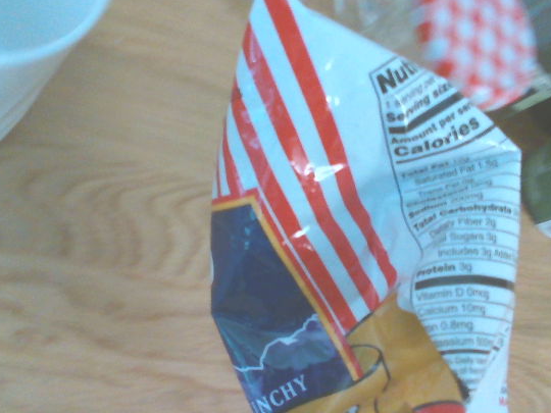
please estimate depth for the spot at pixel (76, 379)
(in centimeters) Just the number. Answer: 26.6
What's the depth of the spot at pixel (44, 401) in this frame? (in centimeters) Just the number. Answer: 25.8
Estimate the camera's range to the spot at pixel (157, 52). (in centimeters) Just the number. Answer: 34.5
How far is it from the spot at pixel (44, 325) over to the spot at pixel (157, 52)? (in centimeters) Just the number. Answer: 16.1
